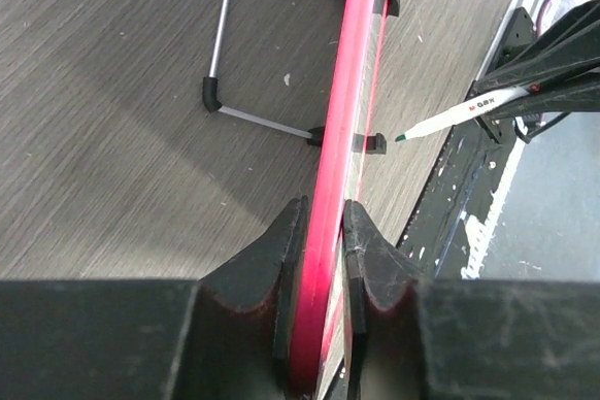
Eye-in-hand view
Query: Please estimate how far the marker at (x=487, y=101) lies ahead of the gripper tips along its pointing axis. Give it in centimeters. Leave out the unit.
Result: 10.4
